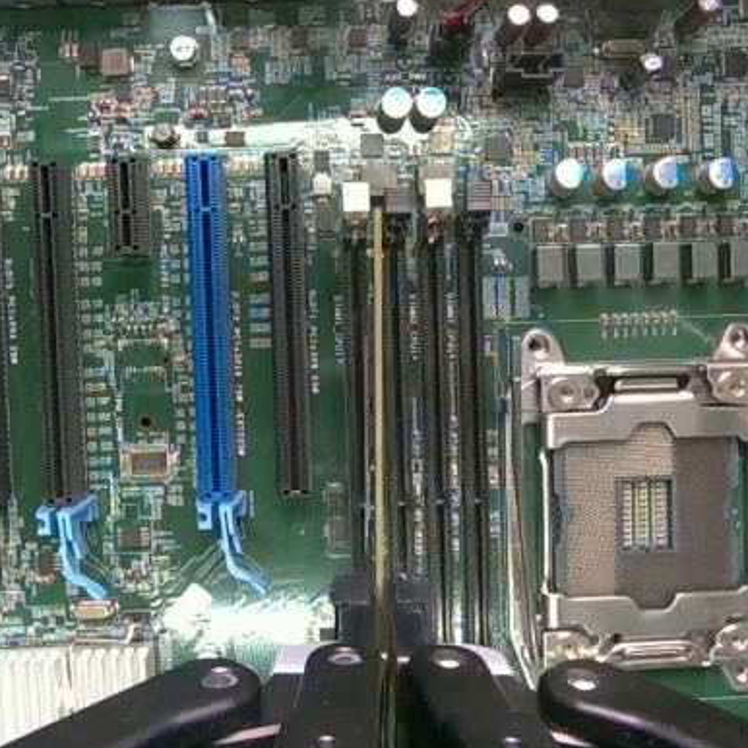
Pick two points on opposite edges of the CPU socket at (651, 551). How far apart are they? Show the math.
True size ≈ 8.3 cm
Edges: (647, 363), (655, 668)
Size in pixels = √((655 − 647)² + (668 − 363)²) = 305 px
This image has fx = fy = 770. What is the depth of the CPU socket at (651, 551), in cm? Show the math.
Distance from the camera = focal length × true size ÷ size in pixels = 770 × 8.3 ÷ 305 = 21.0 cm
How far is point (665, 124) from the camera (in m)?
0.207
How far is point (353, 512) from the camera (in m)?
0.207
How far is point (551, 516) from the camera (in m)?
0.207
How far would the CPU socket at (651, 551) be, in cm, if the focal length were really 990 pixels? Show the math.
Distance from the camera = focal length × true size ÷ size in pixels = 990 × 8.3 ÷ 305 = 26.9 cm
